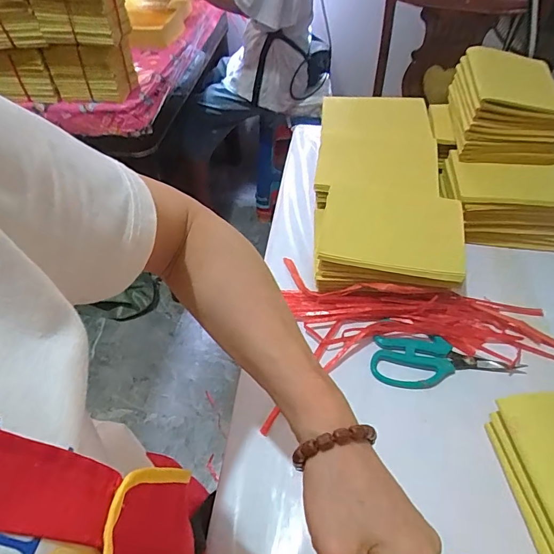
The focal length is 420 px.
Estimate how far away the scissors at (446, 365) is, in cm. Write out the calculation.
Edge pixels: (370, 369), (525, 366)
Actual size parallel to the image plane: about 16.5 cm
Size in the image = sqrt((525 - 370)^2 + (369 - 366)^2) = 155 px
Depth = focal length * actual size / size in the image = 420 * 16.5 / 155 = 44.7 cm
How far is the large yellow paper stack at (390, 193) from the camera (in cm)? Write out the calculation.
Edge pixels: (390, 98), (390, 282)
Actual size parallel to the image plane: about 25.3 cm
Size in the image = 282 - 98 = 184 px
Depth = focal length * actual size / size in the image = 420 * 25.3 / 184 = 57.8 cm
